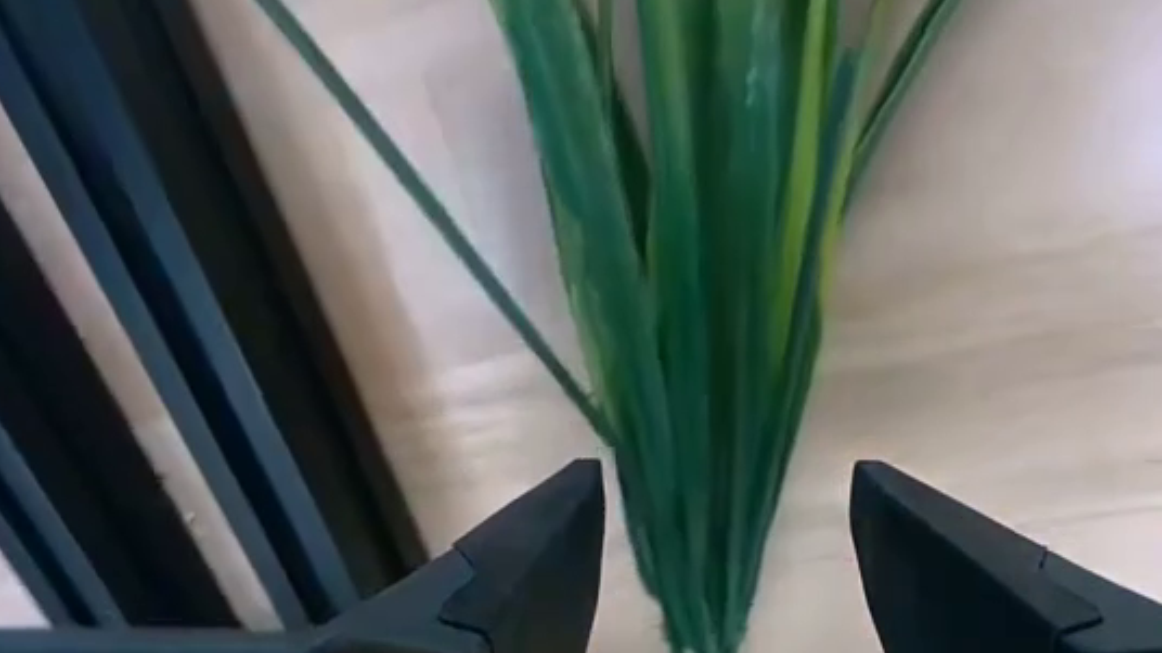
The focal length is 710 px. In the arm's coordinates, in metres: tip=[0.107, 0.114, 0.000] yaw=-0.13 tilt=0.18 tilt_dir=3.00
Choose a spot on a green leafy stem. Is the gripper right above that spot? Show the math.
Green leafy stem: at (701, 304)
Spot straight below the gripper: (740, 481)
Offset right in the picture ≈ -0.007 m
Offset up in the picture ≈ 0.029 m
Picture right, in the arm's axes = (cos(yaw), sin(yaw)) = (cos(-0.13), sin(-0.13)) = (0.992, -0.130)
Picture up, in the arm's axes = (-sin(yaw), cos(yaw)) = (0.130, 0.992)
Move = offset right × picture right + offset up × picture up = -0.007 × (0.992, -0.130) + 0.029 × (0.130, 0.992) = (-0.003, 0.030) m
Target = tip + move = (0.107, 0.114) + (-0.003, 0.030) = (0.104, 0.144) m
Length of the move = √((-0.003)² + 0.030²) = 0.030 m
Lined up (within 0.02 m)? 0.030 ≥ 0.02, so no
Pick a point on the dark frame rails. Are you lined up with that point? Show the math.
Dark frame rails: at (211, 413)
Spot straight below the gripper: (740, 481)
Offset right in the picture ≈ -0.094 m
Offset up in the picture ≈ 0.008 m
Picture right, in the arm's axes = (cos(yaw), sin(yaw)) = (cos(-0.13), sin(-0.13)) = (0.992, -0.130)
Picture up, in the arm's axes = (-sin(yaw), cos(yaw)) = (0.130, 0.992)
Move = offset right × picture right + offset up × picture up = -0.094 × (0.992, -0.130) + 0.008 × (0.130, 0.992) = (-0.092, 0.020) m
Target = tip + move = (0.107, 0.114) + (-0.092, 0.020) = (0.015, 0.134) m
Length of the move = √((-0.092)² + 0.020²) = 0.094 m
Lined up (within 0.02 m)? 0.094 ≥ 0.02, so no
